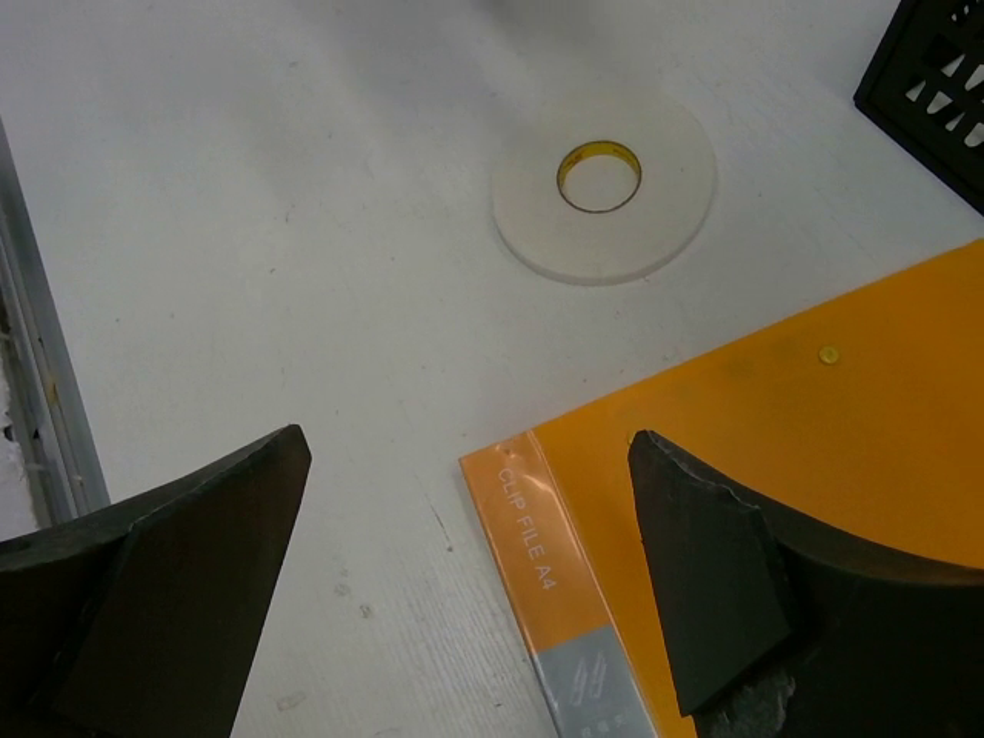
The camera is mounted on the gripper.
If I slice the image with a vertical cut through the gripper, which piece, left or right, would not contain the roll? left
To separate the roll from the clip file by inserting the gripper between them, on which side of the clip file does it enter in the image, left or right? left
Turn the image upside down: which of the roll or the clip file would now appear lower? the roll
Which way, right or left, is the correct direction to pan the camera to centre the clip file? right
